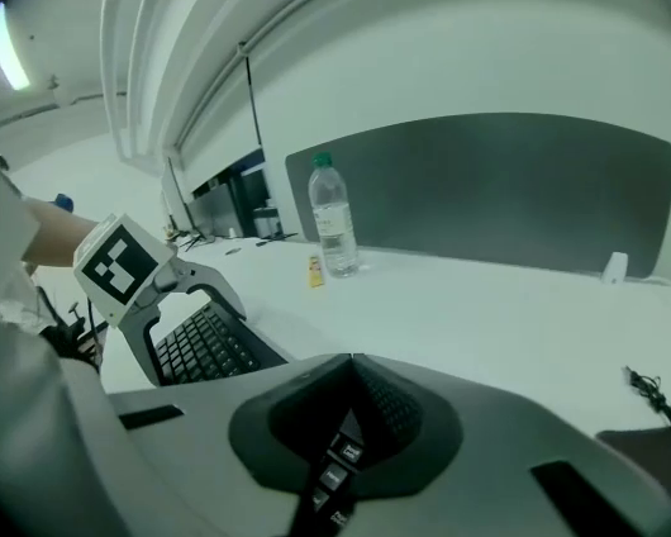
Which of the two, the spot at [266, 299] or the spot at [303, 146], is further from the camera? Between the spot at [266, 299] and the spot at [303, 146], the greater distance from the camera belongs to the spot at [303, 146].
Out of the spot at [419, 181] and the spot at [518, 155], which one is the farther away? When the spot at [419, 181] and the spot at [518, 155] are compared by camera distance, the farther is the spot at [419, 181].
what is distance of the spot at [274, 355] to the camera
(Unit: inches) Looking through the camera, the spot at [274, 355] is about 7.8 inches away.
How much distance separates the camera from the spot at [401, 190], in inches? The distance from the camera to the spot at [401, 190] comes out to 12.4 inches.
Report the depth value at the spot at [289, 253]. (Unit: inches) The distance from the camera to the spot at [289, 253] comes out to 20.9 inches.
